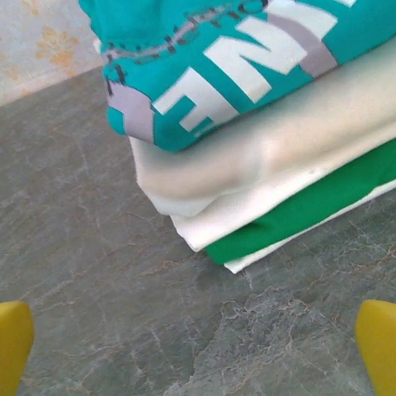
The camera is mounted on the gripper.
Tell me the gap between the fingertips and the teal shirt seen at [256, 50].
4.2 in.
